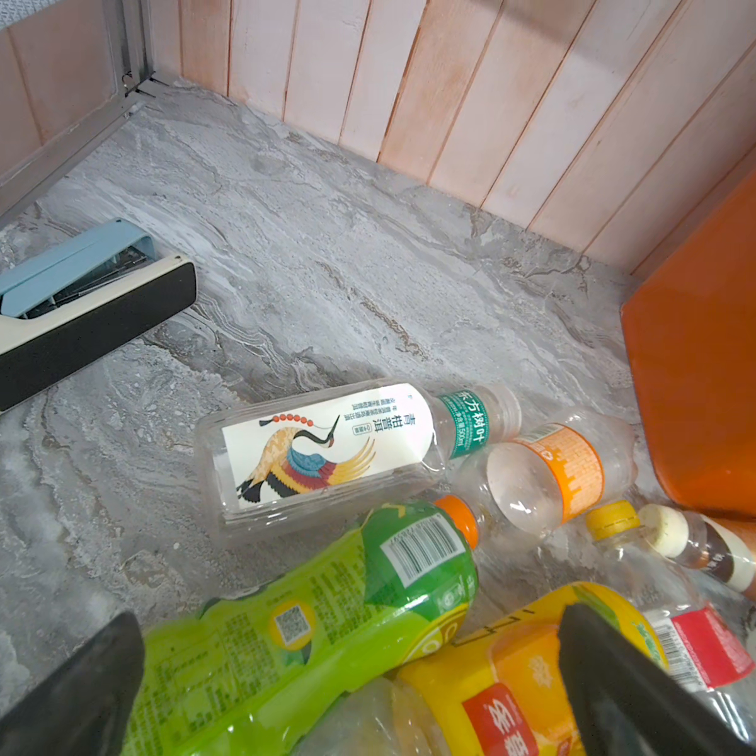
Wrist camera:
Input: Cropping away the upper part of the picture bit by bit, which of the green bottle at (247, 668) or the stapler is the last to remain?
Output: The green bottle
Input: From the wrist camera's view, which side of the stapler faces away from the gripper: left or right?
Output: Left
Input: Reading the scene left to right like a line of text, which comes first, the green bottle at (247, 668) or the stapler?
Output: The stapler
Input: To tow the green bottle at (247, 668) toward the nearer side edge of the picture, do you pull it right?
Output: No
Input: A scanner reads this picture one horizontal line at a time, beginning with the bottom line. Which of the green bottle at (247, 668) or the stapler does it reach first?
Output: The green bottle
